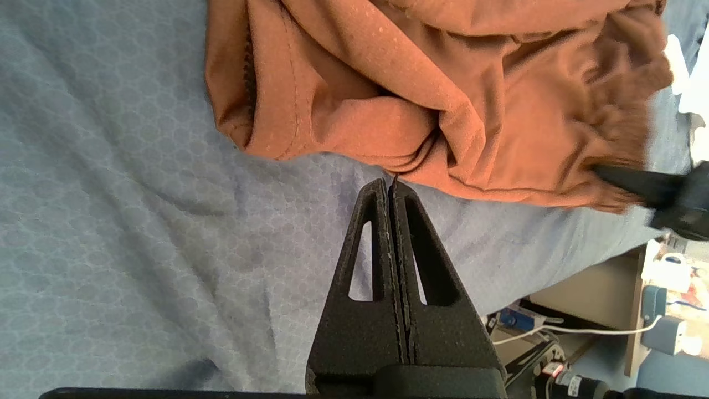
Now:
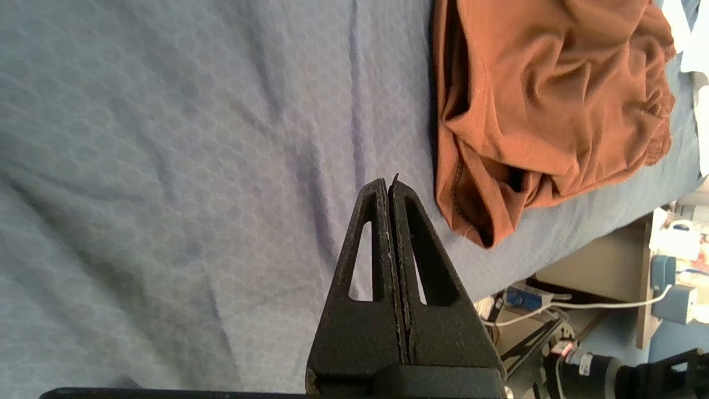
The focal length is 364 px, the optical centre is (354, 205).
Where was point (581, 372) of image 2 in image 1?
[570, 393]
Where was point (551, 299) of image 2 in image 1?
[544, 322]
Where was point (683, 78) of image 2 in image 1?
[680, 118]
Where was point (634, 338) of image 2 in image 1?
[622, 366]
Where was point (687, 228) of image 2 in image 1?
[678, 261]
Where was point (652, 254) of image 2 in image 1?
[644, 283]
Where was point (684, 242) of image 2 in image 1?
[675, 274]
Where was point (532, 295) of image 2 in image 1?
[525, 316]
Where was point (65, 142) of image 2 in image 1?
[173, 167]
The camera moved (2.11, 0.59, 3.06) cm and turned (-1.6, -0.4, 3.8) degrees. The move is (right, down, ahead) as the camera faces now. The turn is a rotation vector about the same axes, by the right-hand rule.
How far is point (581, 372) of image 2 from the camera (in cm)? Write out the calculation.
In image 1: (570, 393)
Lens distortion: small
With the camera's turn undone = (570, 393) rotated by (1.6, 0.4, -3.8) degrees = (582, 366)
Shift in y = 366 − 372 = -6 px, too small to triangulate
Depth ≈ 52.9 cm
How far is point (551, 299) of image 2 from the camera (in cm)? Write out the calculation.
In image 1: (544, 322)
Lens distortion: small
With the camera's turn undone = (544, 322) rotated by (1.6, 0.4, -3.8) degrees = (553, 298)
Shift in x = 553 − 551 = 2 px, too small to triangulate
Depth ≈ 144.2 cm
